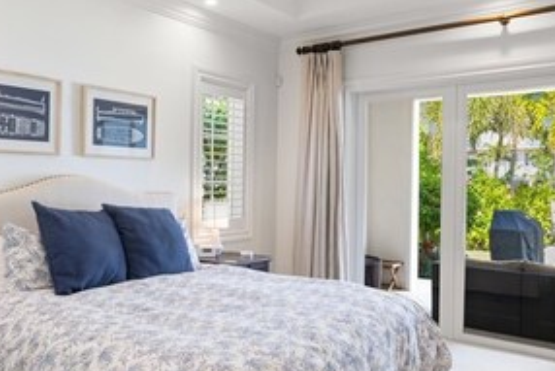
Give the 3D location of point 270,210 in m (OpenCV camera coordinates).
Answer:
(-0.10, 0.26, 5.99)

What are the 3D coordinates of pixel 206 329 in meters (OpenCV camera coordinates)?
(-0.31, 0.60, 2.38)

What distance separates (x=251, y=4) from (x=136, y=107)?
1366mm

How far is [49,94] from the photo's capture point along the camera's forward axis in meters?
3.73

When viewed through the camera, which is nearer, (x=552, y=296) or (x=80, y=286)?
(x=80, y=286)

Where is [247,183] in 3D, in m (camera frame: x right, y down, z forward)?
(-0.32, -0.02, 5.66)

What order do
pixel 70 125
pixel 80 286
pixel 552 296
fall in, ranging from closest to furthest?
pixel 80 286, pixel 70 125, pixel 552 296

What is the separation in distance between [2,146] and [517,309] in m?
4.26

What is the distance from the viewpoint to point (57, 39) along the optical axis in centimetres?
380

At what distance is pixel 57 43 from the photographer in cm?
380

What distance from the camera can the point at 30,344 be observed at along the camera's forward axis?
239 cm

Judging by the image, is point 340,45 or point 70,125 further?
point 340,45

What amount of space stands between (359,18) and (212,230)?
7.73ft

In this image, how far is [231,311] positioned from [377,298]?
33.3 inches

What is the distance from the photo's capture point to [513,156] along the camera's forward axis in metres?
5.11

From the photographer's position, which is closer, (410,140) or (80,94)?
(80,94)

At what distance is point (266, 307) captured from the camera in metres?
2.79

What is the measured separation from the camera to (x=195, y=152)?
16.4ft

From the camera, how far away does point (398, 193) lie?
5658 millimetres

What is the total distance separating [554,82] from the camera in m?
4.92

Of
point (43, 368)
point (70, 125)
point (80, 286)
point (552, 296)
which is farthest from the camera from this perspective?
point (552, 296)

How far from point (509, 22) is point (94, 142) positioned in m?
3.46

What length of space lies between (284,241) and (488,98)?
7.53 ft
